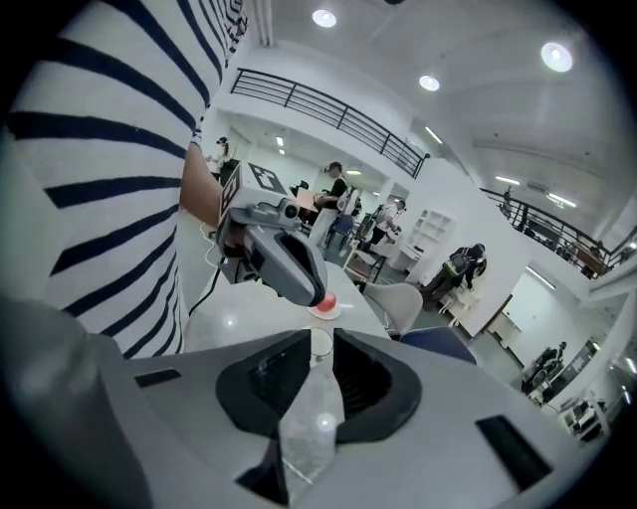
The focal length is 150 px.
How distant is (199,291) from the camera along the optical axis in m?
1.210

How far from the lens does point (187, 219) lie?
6.876 ft

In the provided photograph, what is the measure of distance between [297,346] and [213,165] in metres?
3.769

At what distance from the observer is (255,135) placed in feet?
13.732

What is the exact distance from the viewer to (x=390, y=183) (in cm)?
422.7

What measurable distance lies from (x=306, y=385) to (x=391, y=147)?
538.8 cm

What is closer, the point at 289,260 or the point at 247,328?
the point at 289,260

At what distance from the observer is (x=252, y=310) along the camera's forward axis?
16.76 inches

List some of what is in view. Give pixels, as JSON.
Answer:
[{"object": "cup", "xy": [319, 348]}]

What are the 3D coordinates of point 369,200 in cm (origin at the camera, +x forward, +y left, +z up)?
(518.4, -181.3, 203.7)

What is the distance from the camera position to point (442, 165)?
3.220 meters

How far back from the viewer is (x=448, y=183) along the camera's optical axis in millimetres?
3045

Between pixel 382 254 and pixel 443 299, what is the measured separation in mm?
2002

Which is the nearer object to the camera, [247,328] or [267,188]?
[267,188]

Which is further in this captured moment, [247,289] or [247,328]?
[247,289]

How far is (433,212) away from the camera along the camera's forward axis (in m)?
3.383

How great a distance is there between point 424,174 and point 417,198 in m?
0.843

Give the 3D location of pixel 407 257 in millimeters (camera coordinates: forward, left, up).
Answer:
(4007, -2535, -72)
